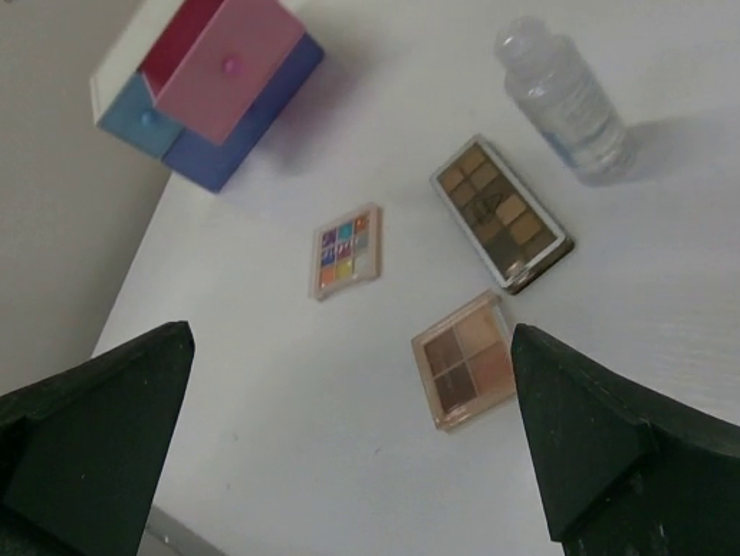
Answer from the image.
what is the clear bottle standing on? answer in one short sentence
the clear bottle is standing on the white tabletop.
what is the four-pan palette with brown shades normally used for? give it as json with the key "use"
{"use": "applying makeup"}
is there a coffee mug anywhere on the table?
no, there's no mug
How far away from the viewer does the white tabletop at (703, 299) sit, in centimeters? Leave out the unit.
28.2
